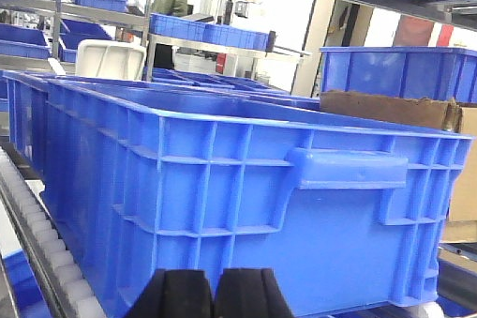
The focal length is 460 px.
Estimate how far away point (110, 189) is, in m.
0.367
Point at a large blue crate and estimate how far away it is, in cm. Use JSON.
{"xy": [234, 199], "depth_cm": 31.0}
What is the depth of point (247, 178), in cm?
31.5
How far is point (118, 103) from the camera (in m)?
0.331
